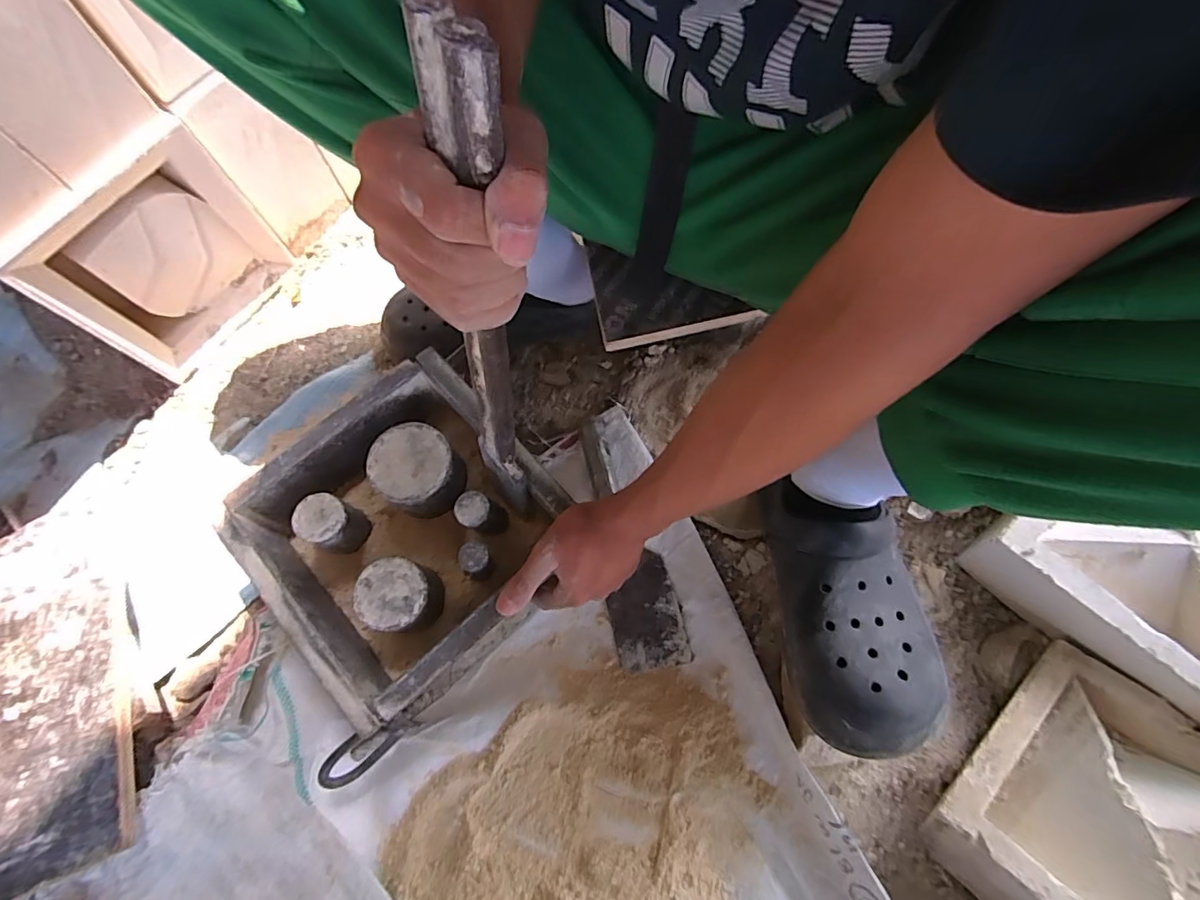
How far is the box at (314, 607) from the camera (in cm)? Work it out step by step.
Opposite edges: (434, 352), (330, 788)
True size ≈ 40.2 cm
Size in pixels = √((434 − 330)² + (788 − 352)²) = 448 px
Focal length ≈ 520 px
Distance from the camera = focal length × true size / size in pixels = 520 × 40.2 / 448 = 46.7 cm
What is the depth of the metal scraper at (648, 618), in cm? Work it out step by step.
Opposite edges: (645, 549), (674, 665)
True size ≈ 12.2 cm
Size in pixels = √((674 − 645)² + (665 − 549)²) = 120 px
Distance from the camera = focal length × true size / size in pixels = 520 × 12.2 / 120 = 52.9 cm
